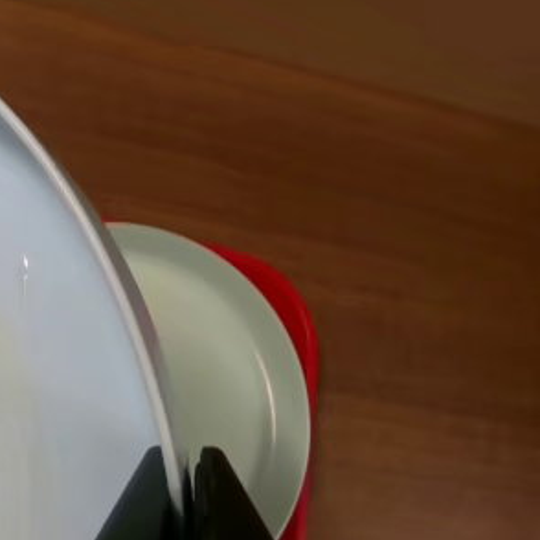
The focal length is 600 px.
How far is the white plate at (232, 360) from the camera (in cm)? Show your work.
Actual size ≈ 14.9 cm
Edge pixels: (186, 239), (279, 533)
Size in pixels = sqrt((279 - 186)^2 + (533 - 239)^2) = 308 px
Distance from the camera = focal length * actual size / size in pixels = 600 * 14.9 / 308 = 29.0 cm
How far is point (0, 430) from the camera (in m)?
0.123
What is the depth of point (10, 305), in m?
0.124
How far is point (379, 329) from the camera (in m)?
0.349
